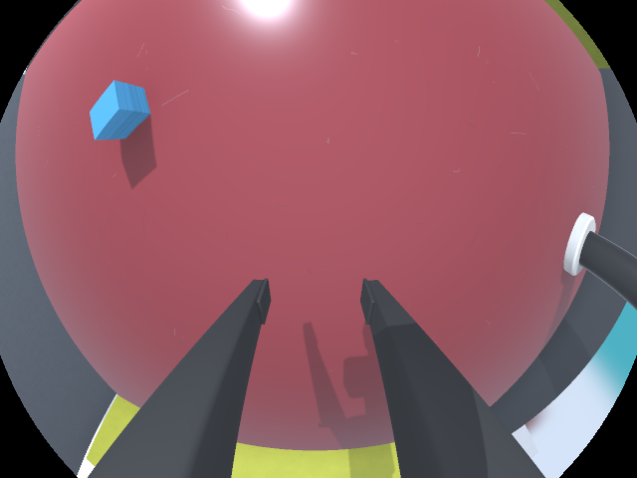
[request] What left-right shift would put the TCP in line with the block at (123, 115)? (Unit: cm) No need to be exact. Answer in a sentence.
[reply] To be in line with the block at (123, 115), the fingertips should slide 11 centimetres to the left.
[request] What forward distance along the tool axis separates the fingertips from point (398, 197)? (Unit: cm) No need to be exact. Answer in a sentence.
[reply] Point (398, 197) lies ahead of the gripper tips, along the gripper axis, by 5 centimetres.
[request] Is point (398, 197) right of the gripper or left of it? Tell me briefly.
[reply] Relative to my fingers, point (398, 197) is on my right.
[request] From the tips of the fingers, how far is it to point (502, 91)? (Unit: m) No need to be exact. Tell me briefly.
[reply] The distance separating point (502, 91) from the fingertips is 0.19 metres.
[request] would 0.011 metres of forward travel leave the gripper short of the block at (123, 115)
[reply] Yes
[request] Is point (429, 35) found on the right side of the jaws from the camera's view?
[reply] Yes
